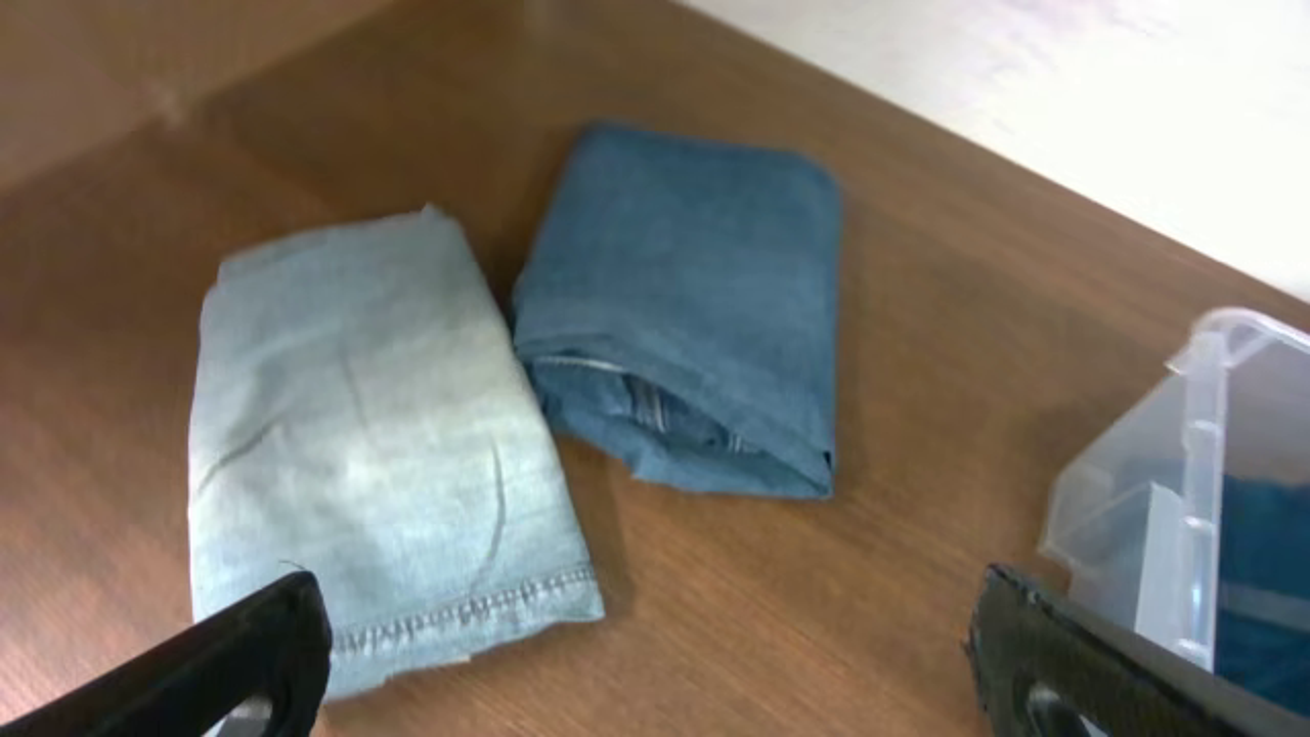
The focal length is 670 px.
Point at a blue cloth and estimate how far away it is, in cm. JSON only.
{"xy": [676, 293], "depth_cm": 36.7}
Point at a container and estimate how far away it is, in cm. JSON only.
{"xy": [1220, 420], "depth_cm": 26.6}
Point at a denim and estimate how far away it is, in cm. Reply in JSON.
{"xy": [379, 480], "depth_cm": 30.2}
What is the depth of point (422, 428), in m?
0.32
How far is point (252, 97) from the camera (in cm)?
49.8
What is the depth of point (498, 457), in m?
0.32
